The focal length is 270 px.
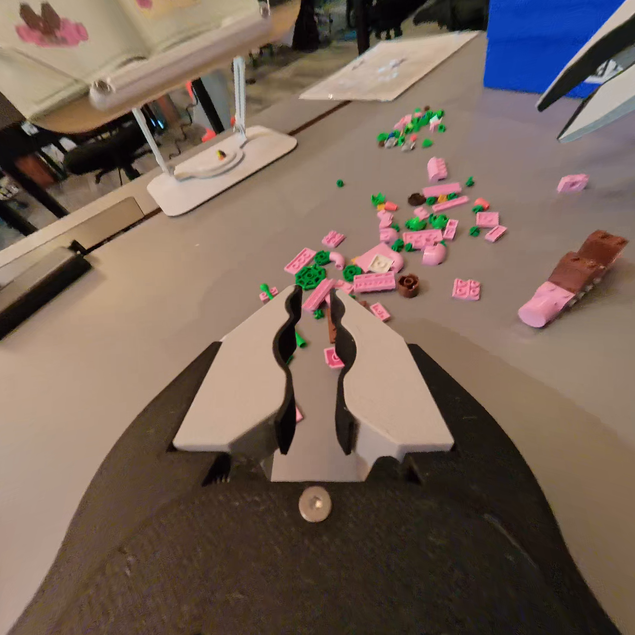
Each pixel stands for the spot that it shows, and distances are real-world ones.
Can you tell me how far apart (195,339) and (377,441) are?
0.689ft

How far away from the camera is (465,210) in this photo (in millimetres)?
250

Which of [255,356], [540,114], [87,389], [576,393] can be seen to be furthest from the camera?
[540,114]

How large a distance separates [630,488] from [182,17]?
488mm

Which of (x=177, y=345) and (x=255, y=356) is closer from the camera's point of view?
(x=255, y=356)

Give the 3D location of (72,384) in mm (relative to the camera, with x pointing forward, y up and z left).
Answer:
(242, -58, 215)

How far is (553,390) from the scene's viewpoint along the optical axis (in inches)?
5.94

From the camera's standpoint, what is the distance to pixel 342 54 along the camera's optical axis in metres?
3.28

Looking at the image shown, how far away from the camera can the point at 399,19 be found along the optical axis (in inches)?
80.24

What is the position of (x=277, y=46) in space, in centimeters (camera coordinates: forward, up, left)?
(429.7, 426.4, 63.6)

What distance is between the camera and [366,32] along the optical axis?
1922 mm

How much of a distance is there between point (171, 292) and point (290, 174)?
0.720 ft

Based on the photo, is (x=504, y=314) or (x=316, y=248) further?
(x=316, y=248)

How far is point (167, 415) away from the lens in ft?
0.23

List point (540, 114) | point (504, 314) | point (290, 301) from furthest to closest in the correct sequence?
point (540, 114) > point (504, 314) > point (290, 301)

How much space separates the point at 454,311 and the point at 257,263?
186 mm

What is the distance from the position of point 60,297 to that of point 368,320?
396mm

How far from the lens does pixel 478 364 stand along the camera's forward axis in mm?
169

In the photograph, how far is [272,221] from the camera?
31.5 centimetres

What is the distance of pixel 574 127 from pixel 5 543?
1.447 ft

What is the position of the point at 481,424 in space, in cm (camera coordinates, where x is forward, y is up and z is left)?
(6.9, -2.7, -4.1)

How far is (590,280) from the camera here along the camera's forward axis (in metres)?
0.16
